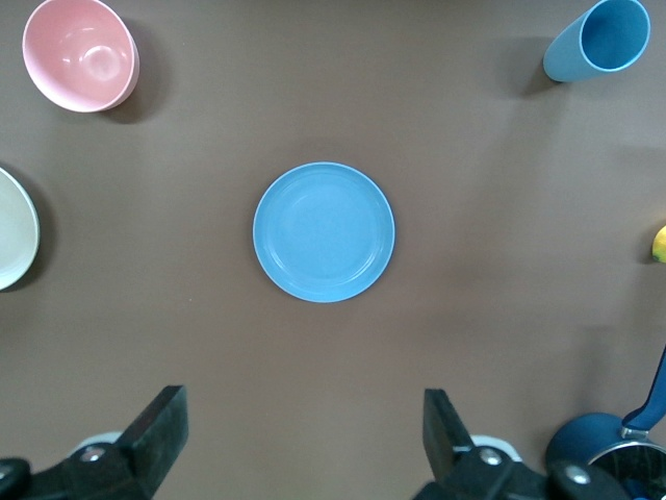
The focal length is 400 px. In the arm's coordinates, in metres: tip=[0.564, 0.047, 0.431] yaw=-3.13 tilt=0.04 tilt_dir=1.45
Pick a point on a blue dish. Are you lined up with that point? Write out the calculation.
Blue dish: pixel (324, 231)
Spot straight below the gripper: (326, 247)
Offset right in the picture ≈ -0.004 m
Offset up in the picture ≈ 0.022 m
Picture right, in the arm's axes = (cos(yaw), sin(yaw)) = (cos(-3.13), sin(-3.13)) = (-1.000, -0.012)
Picture up, in the arm's axes = (-sin(yaw), cos(yaw)) = (0.012, -1.000)
Move = offset right × picture right + offset up × picture up = -0.004 × (-1.000, -0.012) + 0.022 × (0.012, -1.000) = (0.004, -0.022) m
Goal = tip + move = (0.564, 0.047) + (0.004, -0.022) = (0.568, 0.025) m
Distance to move = √(0.004² + (-0.022)²) = 0.022 m
Lined up (within 0.02 m)? 0.022 ≥ 0.02, so no
